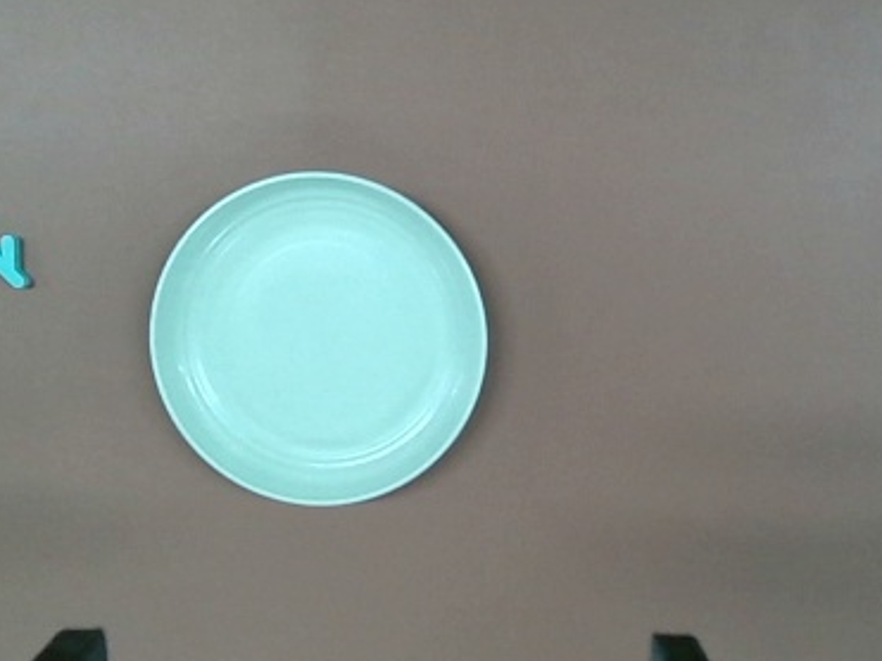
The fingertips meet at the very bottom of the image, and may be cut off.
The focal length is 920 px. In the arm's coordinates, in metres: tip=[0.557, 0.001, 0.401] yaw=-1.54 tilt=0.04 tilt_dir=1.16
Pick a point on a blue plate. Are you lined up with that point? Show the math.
Blue plate: at (317, 310)
Going straight down, the gripper lands at: (446, 353)
Gap right in the picture ≈ -0.078 m
Gap up in the picture ≈ 0.026 m
Picture right, in the arm's axes = (cos(yaw), sin(yaw)) = (cos(-1.54), sin(-1.54)) = (0.031, -1.000)
Picture up, in the arm's axes = (-sin(yaw), cos(yaw)) = (1.000, 0.031)
Move = gap right · picture right + gap up · picture up = -0.078 · (0.031, -1.000) + 0.026 · (1.000, 0.031) = (0.024, 0.079) m
Goal = tip + move = (0.557, 0.001) + (0.024, 0.079) = (0.581, 0.080) m
Length of the move = √(0.024² + 0.079²) = 0.083 m
Lined up (within 0.02 m)? 0.083 ≥ 0.02, so no
